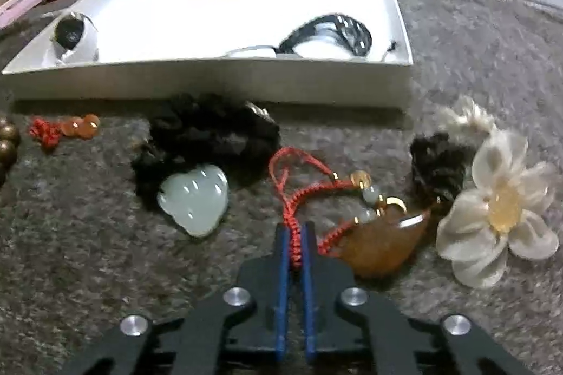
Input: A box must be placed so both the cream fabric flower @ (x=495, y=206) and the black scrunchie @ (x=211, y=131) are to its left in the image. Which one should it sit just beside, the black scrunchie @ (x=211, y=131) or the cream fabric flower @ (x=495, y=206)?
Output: the cream fabric flower
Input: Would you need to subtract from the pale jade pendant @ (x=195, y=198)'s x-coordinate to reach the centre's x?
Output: no
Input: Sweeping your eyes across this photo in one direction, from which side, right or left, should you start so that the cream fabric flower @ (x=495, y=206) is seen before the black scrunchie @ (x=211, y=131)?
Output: right
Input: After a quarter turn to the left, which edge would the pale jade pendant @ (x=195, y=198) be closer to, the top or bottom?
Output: bottom
